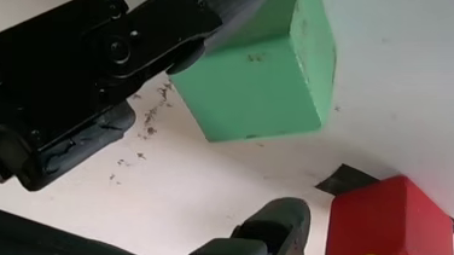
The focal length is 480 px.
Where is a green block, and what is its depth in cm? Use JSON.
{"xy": [263, 59], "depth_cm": 15.3}
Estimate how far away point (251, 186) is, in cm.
30.1
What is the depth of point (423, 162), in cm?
24.2
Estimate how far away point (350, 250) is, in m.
0.251
